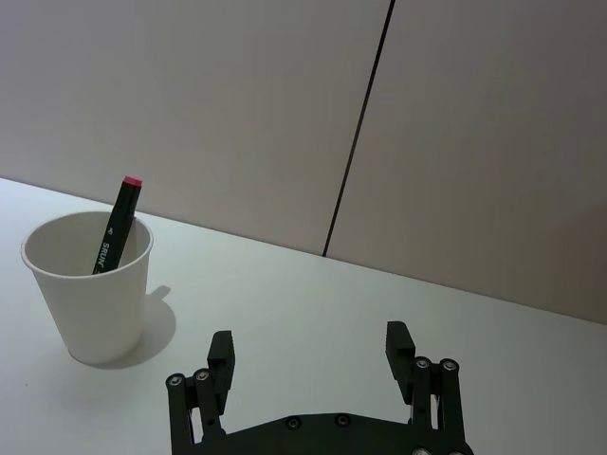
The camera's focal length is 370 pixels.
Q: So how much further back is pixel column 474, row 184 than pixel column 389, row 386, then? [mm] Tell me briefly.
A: Something like 61 millimeters.
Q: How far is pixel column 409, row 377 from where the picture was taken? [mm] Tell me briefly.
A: 144 millimeters.
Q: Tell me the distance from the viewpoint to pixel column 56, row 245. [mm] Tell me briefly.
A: Roughly 304 millimeters from the viewpoint.
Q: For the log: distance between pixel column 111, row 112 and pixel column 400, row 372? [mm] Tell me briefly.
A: Best guess: 460 millimeters.
